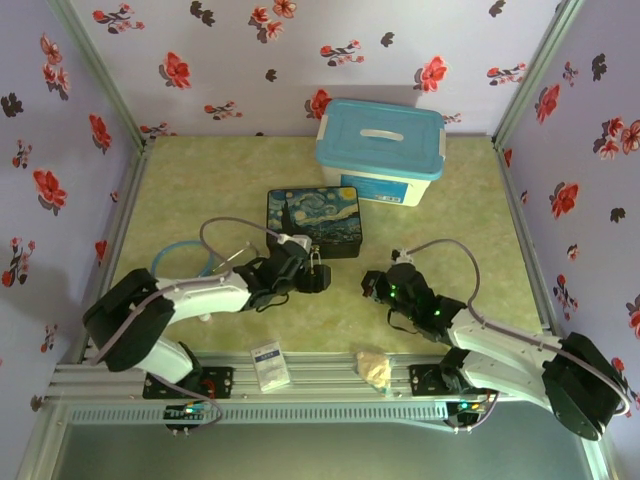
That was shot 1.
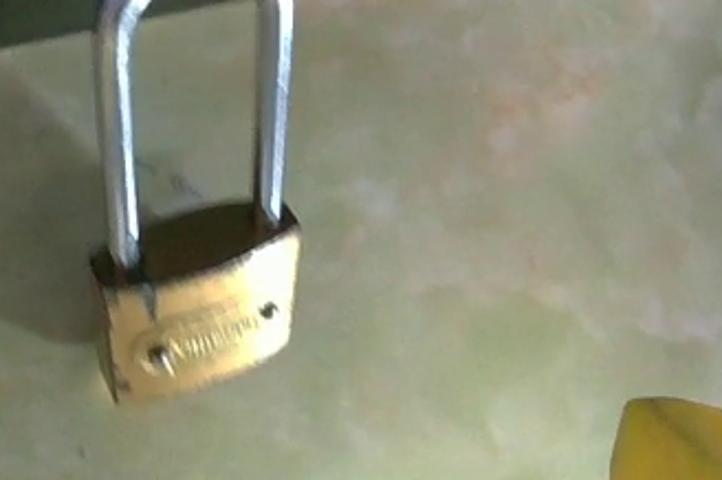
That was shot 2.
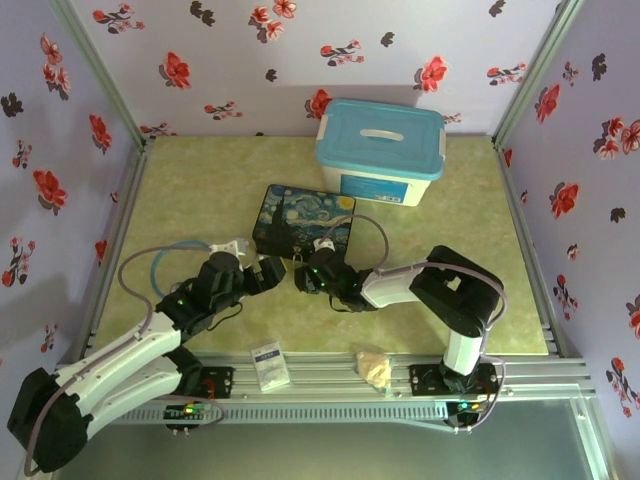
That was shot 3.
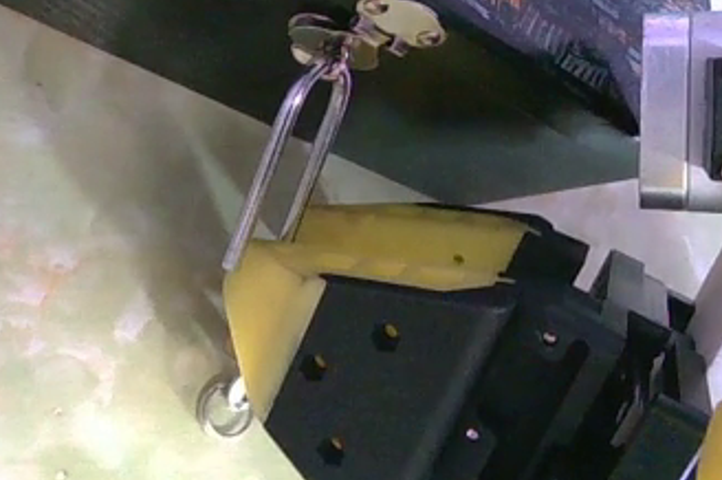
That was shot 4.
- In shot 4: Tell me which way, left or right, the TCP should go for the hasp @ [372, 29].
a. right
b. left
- a. right
